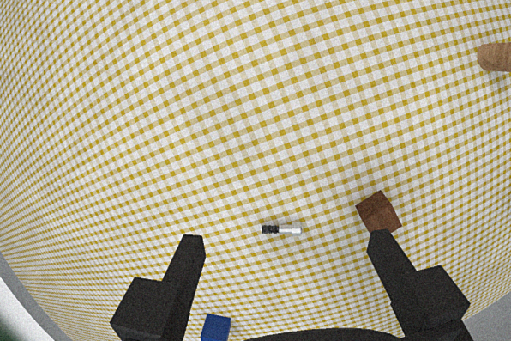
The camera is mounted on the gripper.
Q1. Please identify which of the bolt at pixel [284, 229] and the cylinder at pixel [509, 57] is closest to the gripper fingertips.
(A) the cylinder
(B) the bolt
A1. (B) the bolt

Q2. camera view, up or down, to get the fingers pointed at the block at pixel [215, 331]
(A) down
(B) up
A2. (A) down

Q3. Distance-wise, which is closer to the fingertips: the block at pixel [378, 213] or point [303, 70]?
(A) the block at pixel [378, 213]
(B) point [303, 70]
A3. (A) the block at pixel [378, 213]

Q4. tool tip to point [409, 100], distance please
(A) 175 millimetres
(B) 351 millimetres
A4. (A) 175 millimetres

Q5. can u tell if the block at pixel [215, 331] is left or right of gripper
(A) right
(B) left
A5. (B) left

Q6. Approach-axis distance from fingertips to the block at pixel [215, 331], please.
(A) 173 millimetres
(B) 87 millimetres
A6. (B) 87 millimetres

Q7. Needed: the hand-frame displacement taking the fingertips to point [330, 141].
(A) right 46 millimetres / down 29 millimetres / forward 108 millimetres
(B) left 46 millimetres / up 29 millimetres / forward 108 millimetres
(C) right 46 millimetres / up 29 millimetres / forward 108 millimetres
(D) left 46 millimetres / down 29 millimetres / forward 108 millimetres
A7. (C) right 46 millimetres / up 29 millimetres / forward 108 millimetres

